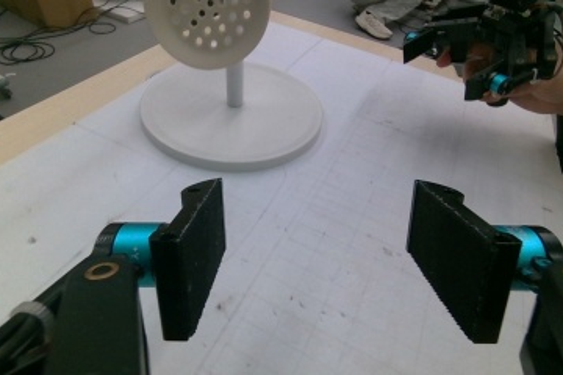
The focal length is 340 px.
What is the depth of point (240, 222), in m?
0.29
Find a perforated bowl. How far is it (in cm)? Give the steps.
Pixel: (207, 30)
Edges: (155, 34), (261, 34)
Size in pixels = 261 - 155 = 106 px
Actual size ≈ 8.6 cm
Depth = focal length · actual size / size in pixels = 340 · 8.6 / 106 = 27.6 cm
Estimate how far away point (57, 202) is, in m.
0.28
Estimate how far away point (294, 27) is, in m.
0.63
